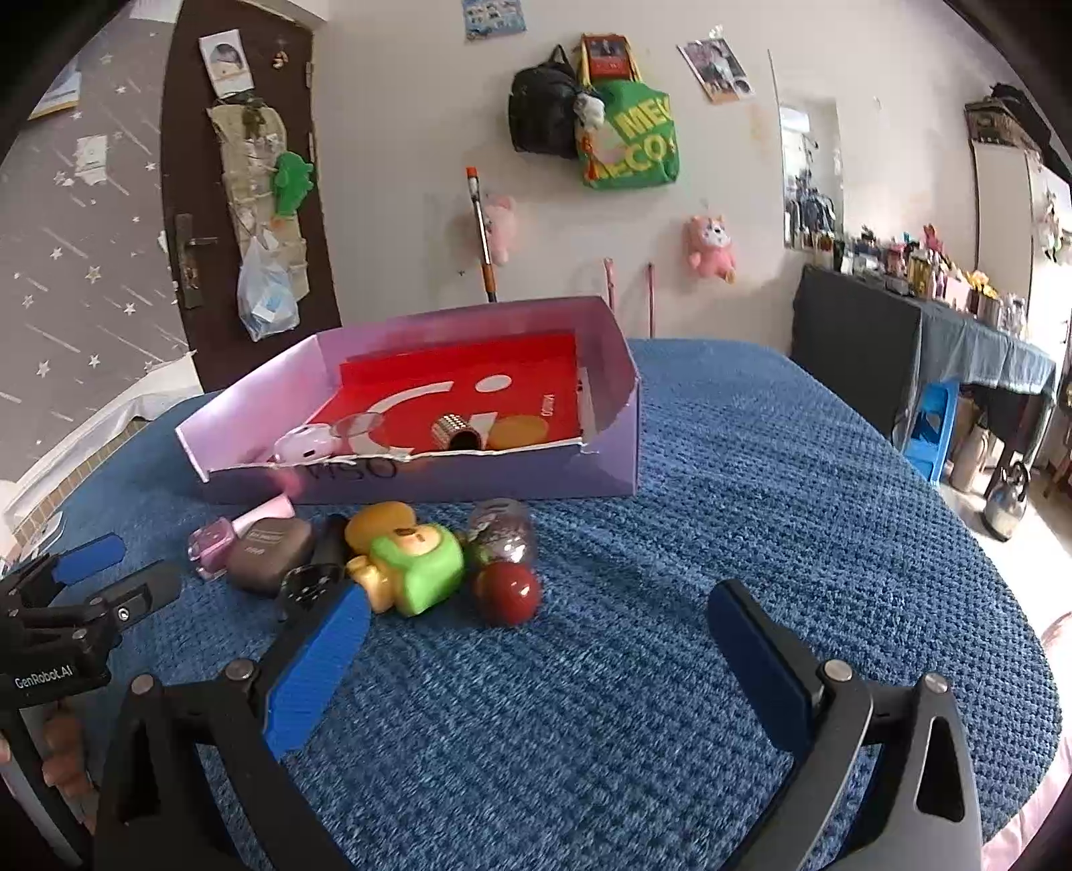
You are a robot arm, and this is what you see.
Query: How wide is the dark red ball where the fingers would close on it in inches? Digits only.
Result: 1.0
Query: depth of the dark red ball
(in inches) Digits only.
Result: 5.8
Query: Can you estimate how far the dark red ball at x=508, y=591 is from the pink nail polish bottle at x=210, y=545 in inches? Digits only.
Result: 7.2
